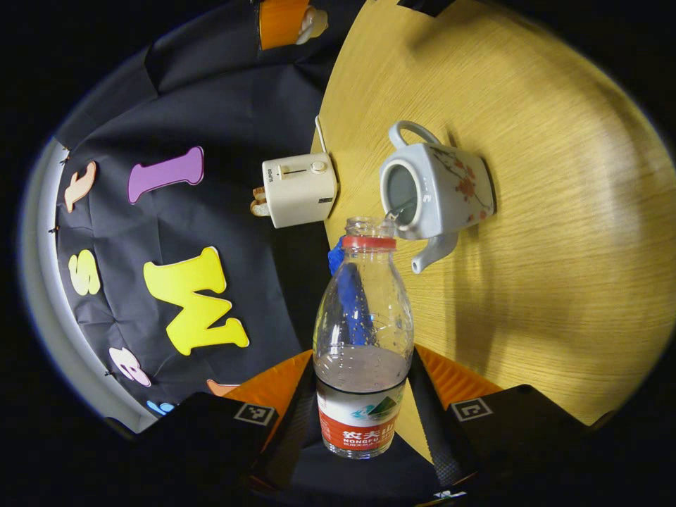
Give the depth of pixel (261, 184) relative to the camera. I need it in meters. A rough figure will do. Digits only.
0.56
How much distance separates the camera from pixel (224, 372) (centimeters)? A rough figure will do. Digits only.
53
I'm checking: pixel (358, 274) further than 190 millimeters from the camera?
no
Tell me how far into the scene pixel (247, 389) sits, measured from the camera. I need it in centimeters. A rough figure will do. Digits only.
9
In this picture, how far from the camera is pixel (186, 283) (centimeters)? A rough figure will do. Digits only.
51
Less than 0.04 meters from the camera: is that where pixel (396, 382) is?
no
